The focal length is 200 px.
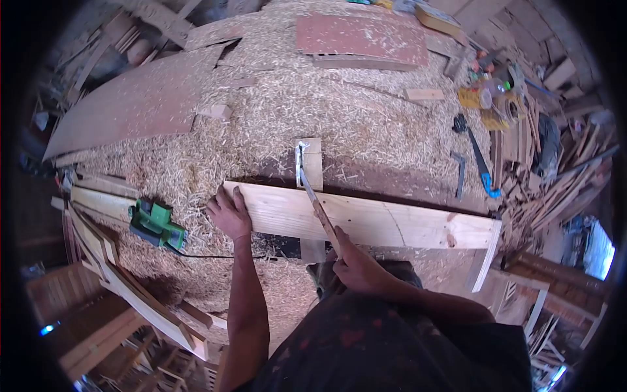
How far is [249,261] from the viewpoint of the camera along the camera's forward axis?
1.513 ft

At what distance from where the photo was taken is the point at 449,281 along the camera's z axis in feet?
5.042

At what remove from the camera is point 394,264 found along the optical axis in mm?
713

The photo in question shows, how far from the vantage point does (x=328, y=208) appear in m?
0.575

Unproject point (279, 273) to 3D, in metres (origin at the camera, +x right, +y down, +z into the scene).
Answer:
(-0.243, 0.441, 1.142)

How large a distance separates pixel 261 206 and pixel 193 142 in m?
0.305

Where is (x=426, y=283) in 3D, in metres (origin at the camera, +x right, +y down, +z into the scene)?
(1.015, 0.775, 1.582)

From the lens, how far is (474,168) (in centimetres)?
71.1

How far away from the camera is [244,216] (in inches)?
20.22

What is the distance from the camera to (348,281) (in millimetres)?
318

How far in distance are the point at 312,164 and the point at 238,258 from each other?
332mm

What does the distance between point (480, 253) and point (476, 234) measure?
18.9 cm

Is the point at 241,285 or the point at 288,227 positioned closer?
the point at 241,285

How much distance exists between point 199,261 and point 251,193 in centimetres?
36.2

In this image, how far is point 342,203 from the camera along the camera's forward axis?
0.575 meters

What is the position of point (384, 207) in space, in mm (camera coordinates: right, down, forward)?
(199, 19, 591)

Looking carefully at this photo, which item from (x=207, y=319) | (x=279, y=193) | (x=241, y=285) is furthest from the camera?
(x=207, y=319)

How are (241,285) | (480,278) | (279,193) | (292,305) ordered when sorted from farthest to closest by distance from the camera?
1. (292,305)
2. (480,278)
3. (279,193)
4. (241,285)

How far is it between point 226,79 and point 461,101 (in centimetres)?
93.9

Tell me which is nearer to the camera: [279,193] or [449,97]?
[279,193]

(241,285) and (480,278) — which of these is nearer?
(241,285)

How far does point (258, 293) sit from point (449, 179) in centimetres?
79.6

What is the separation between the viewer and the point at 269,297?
1.195 meters
